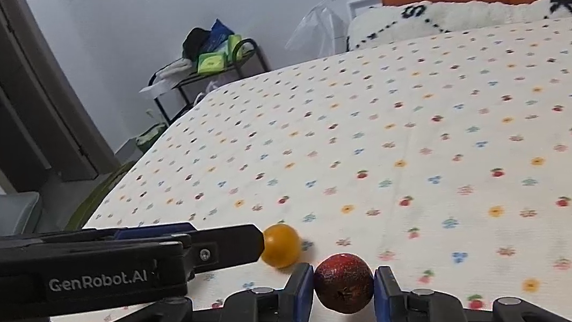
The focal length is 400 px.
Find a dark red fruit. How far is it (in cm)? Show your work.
Location: (341, 279)
Edge pixels: (340, 253), (346, 313)
Apparent size = sqrt((346 - 340)**2 + (313 - 253)**2) = 60 px
Real size ~ 2.1 cm
Distance = focal length * real size / apparent size = 400 * 2.1 / 60 = 14.0 cm
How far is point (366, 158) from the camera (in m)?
0.28
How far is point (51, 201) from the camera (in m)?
2.55
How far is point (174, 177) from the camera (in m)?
0.36
